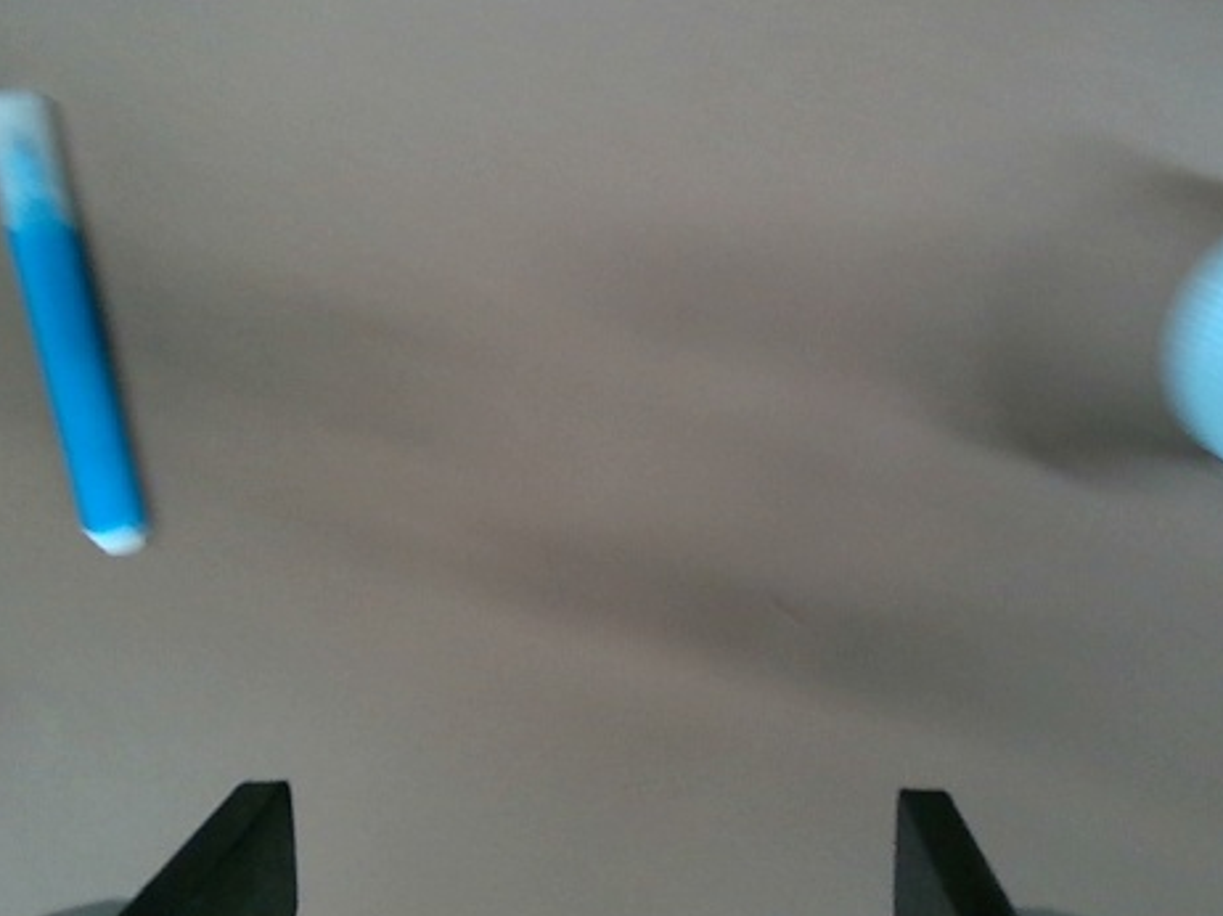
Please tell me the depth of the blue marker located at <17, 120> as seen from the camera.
Around 273 mm.
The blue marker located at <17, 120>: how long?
About 135 mm.
